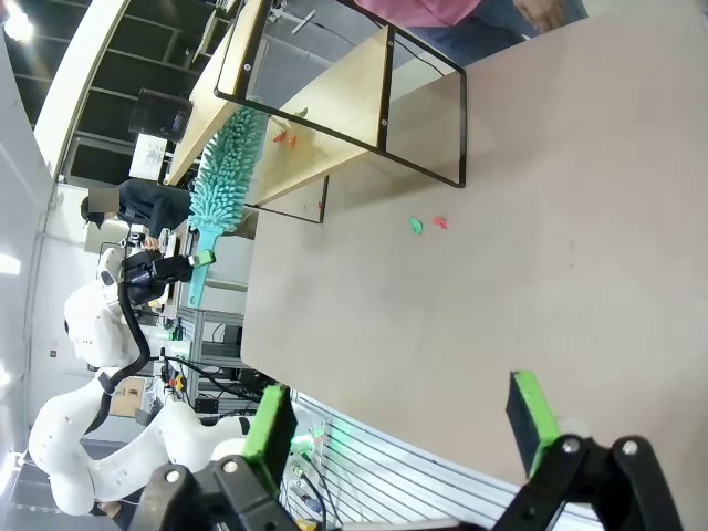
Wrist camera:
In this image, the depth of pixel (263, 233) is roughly 1129 millimeters.
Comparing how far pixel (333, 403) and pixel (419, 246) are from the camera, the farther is pixel (333, 403).
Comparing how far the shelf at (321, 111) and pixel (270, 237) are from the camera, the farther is pixel (270, 237).
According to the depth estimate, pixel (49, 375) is 4165 millimeters from the camera.
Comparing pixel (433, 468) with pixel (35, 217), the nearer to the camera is pixel (433, 468).
